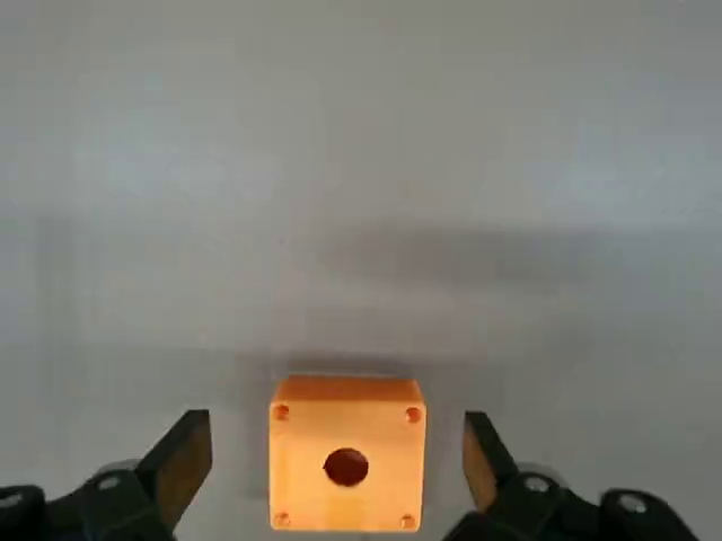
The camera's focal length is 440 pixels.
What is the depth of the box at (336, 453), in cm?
21.4
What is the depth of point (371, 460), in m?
0.213
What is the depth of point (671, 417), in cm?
25.1
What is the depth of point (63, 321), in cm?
23.1
